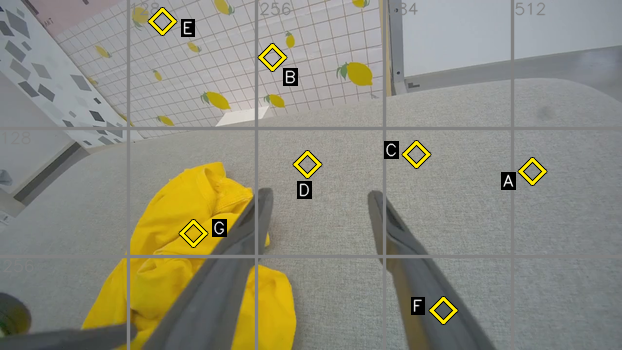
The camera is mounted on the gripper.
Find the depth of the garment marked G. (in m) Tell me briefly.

The garment marked G sits about 0.210 m away.

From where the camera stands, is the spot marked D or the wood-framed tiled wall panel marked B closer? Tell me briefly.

It's the spot marked D.

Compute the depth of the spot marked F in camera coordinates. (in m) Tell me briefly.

0.062 m.

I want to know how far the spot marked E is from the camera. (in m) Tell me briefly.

Close to 0.802 m.

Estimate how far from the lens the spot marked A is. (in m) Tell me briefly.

Around 0.223 m.

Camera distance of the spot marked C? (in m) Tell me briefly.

Estimated at 0.275 m.

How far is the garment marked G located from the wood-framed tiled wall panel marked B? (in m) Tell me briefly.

My estimate is 0.777 m.

